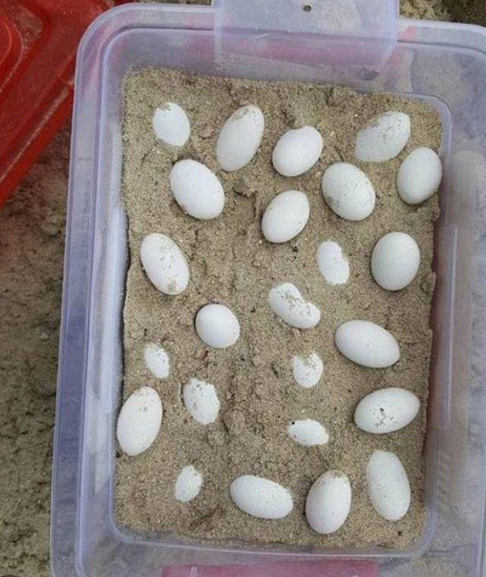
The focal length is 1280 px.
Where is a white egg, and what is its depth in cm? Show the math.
Position in the image: (139, 420)
Edges: (129, 454), (149, 387)
Size in pixels = √((149 − 129)² + (454 − 387)²) = 70 px
Real size ≈ 5.6 cm
Distance = focal length × real size / size in pixels = 1280 × 5.6 / 70 = 102.4 cm
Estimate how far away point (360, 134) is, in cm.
104.0
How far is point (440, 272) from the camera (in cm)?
106.3
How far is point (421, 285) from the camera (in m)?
1.051
